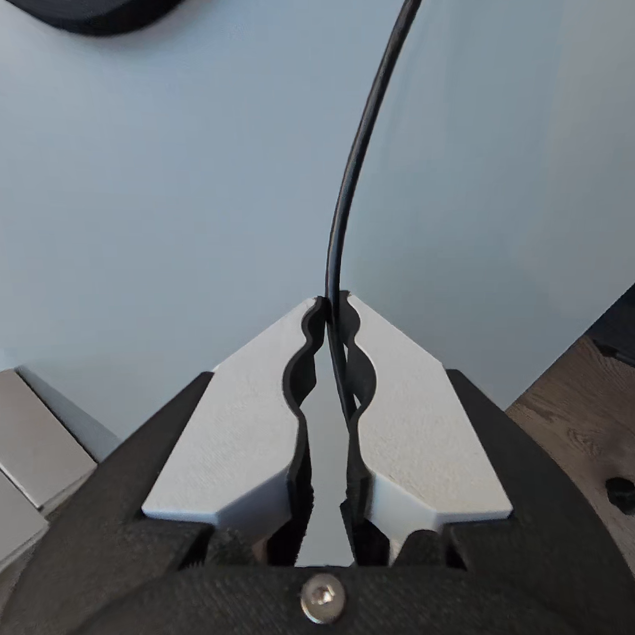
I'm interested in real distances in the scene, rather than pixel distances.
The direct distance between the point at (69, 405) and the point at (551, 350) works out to 13.5 in.
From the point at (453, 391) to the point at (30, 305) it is 12.5 in.
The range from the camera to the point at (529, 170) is 7.8 in.
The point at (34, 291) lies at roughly 11.3 in from the camera.
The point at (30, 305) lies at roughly 11.4 in from the camera.
